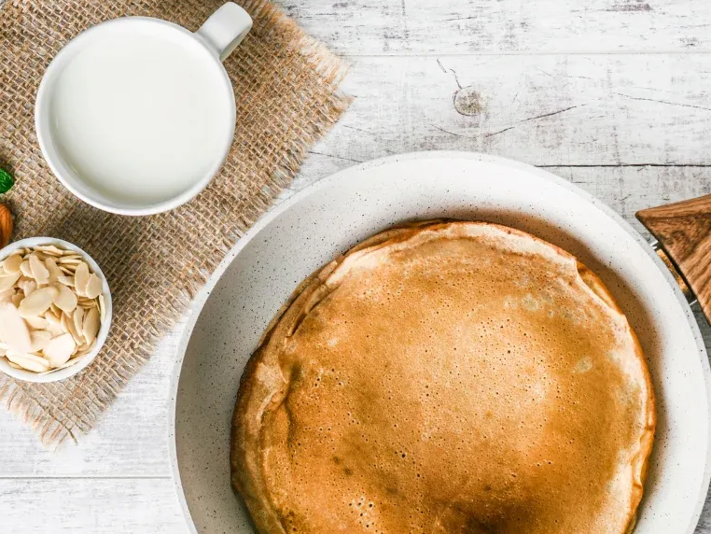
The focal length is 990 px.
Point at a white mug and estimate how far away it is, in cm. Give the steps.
Position in the image: (140, 111)
Edges: (60, 180), (248, 15)
Apparent size = √((248 - 60)² + (180 - 15)²) = 250 px
Real size ≈ 11.4 cm
Distance = focal length × real size / apparent size = 990 × 11.4 / 250 = 45.1 cm
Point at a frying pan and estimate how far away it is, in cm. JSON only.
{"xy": [605, 247], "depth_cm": 45.4}
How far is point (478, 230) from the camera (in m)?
0.459
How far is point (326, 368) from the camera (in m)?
0.458
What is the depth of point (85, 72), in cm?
45.0
